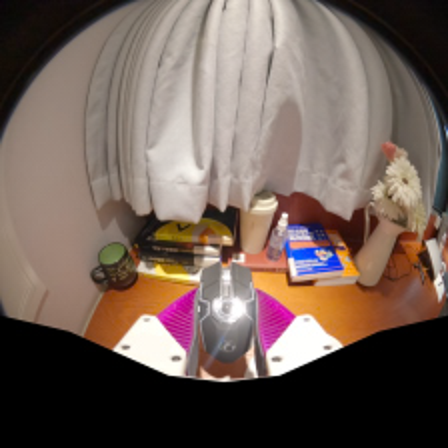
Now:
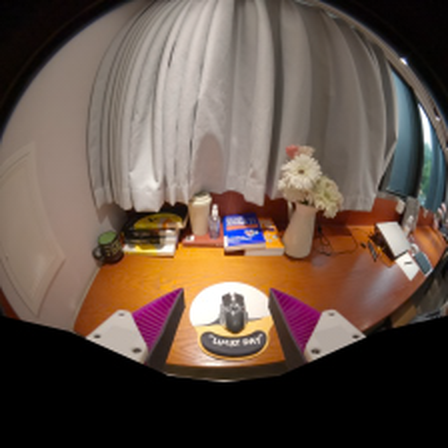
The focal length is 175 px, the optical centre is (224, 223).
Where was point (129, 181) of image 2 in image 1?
[146, 165]
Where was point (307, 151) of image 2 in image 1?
[402, 154]
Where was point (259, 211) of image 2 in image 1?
[325, 221]
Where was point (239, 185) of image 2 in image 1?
[312, 185]
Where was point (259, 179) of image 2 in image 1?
[353, 181]
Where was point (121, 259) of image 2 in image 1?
[133, 283]
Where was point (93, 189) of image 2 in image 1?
[90, 178]
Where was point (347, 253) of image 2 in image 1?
[404, 276]
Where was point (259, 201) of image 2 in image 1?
[347, 212]
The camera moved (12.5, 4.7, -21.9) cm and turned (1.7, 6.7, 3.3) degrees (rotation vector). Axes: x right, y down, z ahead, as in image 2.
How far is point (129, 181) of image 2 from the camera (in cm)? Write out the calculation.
Match in image 1: (146, 165)
Lens distortion: too large to triangulate
Estimated depth ≈ 47.5 cm
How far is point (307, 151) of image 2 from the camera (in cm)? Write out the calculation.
Match in image 1: (402, 154)
Lens distortion: too large to triangulate
Estimated depth ≈ 46.3 cm
